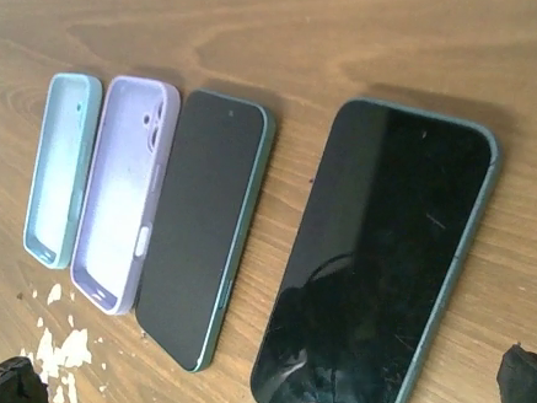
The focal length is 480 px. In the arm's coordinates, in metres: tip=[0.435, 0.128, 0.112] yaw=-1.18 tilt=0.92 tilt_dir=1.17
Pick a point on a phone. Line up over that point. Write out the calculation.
Phone: pixel (407, 175)
Spot straight below the gripper: (465, 338)
Offset right in the image ≈ -0.014 m
Offset up in the image ≈ 0.060 m
Image right, in the arm's axes = (cos(yaw), sin(yaw)) = (cos(-1.18), sin(-1.18)) = (0.381, -0.925)
Image up, in the arm's axes = (-sin(yaw), cos(yaw)) = (0.925, 0.381)
Move = offset right × image right + offset up × image up = -0.014 × (0.381, -0.925) + 0.060 × (0.925, 0.381) = (0.050, 0.036) m
New position = tip + move = (0.435, 0.128) + (0.050, 0.036) = (0.485, 0.164) m
Distance to move = √(0.050² + 0.036²) = 0.062 m
Lined up already (within 0.02 m)? 0.062 ≥ 0.02, so no
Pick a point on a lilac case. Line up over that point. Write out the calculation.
Lilac case: pixel (141, 107)
Spot straight below the gripper: (465, 338)
Offset right in the image ≈ -0.199 m
Offset up in the image ≈ 0.136 m
Image right, in the arm's axes = (cos(yaw), sin(yaw)) = (cos(-1.18), sin(-1.18)) = (0.381, -0.925)
Image up, in the arm's axes = (-sin(yaw), cos(yaw)) = (0.925, 0.381)
Move = offset right × image right + offset up × image up = -0.199 × (0.381, -0.925) + 0.136 × (0.925, 0.381) = (0.050, 0.236) m
New position = tip + move = (0.435, 0.128) + (0.050, 0.236) = (0.485, 0.364) m
Distance to move = √(0.050² + 0.236²) = 0.241 m
Lined up already (within 0.02 m)? 0.241 ≥ 0.02, so no
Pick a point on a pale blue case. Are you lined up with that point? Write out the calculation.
Pale blue case: pixel (70, 116)
Spot straight below the gripper: (465, 338)
Offset right in the image ≈ -0.302 m
Offset up in the image ≈ 0.156 m
Image right, in the arm's axes = (cos(yaw), sin(yaw)) = (cos(-1.18), sin(-1.18)) = (0.381, -0.925)
Image up, in the arm's axes = (-sin(yaw), cos(yaw)) = (0.925, 0.381)
Move = offset right × image right + offset up × image up = -0.302 × (0.381, -0.925) + 0.156 × (0.925, 0.381) = (0.029, 0.339) m
New position = tip + move = (0.435, 0.128) + (0.029, 0.339) = (0.464, 0.467) m
Distance to move = √(0.029² + 0.339²) = 0.340 m
Lined up (within 0.02 m)? 0.340 ≥ 0.02, so no
